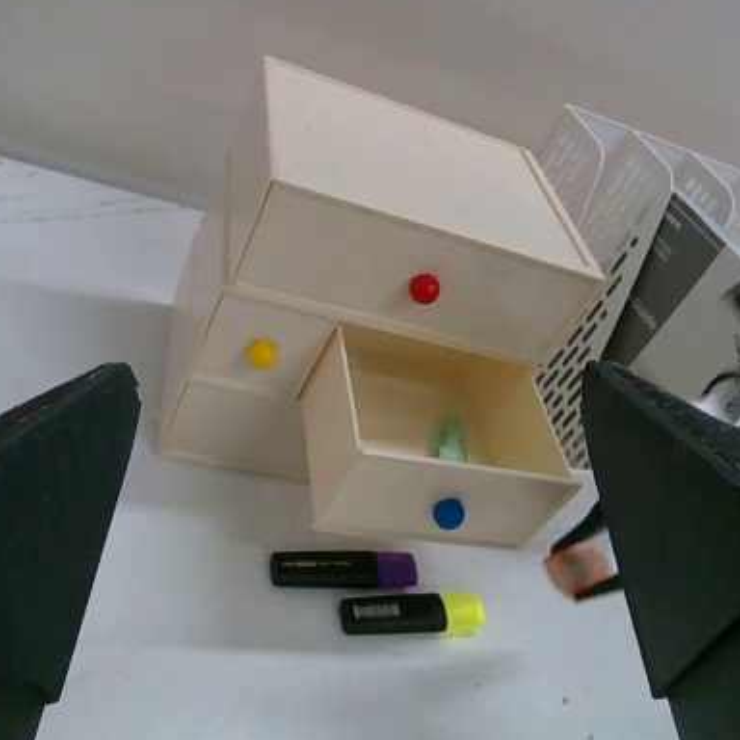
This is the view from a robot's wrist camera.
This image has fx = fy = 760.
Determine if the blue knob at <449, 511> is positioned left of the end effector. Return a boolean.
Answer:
false
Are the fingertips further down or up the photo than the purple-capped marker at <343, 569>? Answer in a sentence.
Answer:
In the photo, the fingertips appear further up.
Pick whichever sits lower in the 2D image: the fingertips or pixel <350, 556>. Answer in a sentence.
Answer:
In the 2D image, pixel <350, 556> appears lower than the fingertips.
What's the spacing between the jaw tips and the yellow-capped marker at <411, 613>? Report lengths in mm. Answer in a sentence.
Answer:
Measured at the fingertips, my distance to the yellow-capped marker at <411, 613> is 406 mm.
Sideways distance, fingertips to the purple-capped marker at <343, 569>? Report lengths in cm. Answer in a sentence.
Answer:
Taken left-right from the claw, the purple-capped marker at <343, 569> is located 2.0 cm left.
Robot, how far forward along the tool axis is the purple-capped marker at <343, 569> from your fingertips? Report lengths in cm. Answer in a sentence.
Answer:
The fingertips would draw level with the purple-capped marker at <343, 569> after a forward move of 9.5 cm.
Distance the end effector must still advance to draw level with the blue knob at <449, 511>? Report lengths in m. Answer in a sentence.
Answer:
Along the tool axis, the blue knob at <449, 511> sits beyond the tool tip by 0.100 m.
